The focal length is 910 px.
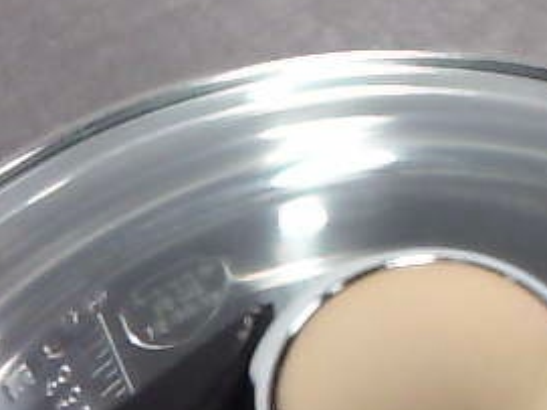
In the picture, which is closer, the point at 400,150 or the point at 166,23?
the point at 400,150

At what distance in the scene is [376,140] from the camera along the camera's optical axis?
0.586 ft

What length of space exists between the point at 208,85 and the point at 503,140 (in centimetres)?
5.9

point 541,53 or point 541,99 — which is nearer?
point 541,99

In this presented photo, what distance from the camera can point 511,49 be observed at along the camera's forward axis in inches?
17.03

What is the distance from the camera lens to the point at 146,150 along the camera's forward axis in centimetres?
18.1

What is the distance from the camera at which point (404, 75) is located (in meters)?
0.18

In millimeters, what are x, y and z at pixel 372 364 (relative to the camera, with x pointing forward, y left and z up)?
(101, -11, -17)

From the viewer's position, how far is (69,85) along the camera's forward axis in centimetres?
44.9

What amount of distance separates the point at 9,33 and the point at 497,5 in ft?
0.80

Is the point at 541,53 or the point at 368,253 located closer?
the point at 368,253

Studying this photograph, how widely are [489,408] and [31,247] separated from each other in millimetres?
104

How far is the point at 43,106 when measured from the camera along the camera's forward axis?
0.44m

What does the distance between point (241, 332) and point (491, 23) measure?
361 mm

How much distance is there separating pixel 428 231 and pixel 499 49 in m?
0.28

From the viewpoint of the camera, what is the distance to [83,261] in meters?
0.18

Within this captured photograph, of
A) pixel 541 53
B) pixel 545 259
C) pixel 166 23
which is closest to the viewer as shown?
pixel 545 259

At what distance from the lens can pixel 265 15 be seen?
0.47 metres

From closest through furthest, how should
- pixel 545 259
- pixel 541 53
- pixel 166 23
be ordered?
1. pixel 545 259
2. pixel 541 53
3. pixel 166 23

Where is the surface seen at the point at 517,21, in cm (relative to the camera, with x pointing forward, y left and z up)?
(44.5, -12.2, 9.3)

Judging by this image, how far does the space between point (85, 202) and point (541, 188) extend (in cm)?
8.5

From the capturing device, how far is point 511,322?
100 mm

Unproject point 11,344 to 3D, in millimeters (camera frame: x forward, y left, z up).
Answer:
(172, 45, -24)
